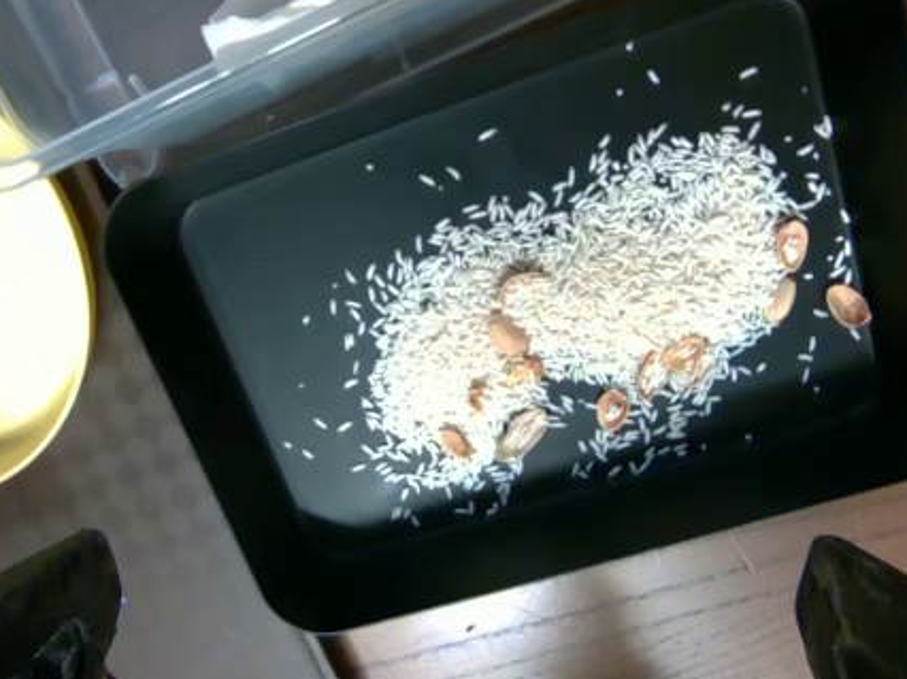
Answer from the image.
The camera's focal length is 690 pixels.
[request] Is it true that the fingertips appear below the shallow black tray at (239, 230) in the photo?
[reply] yes
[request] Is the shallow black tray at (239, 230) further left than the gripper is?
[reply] yes
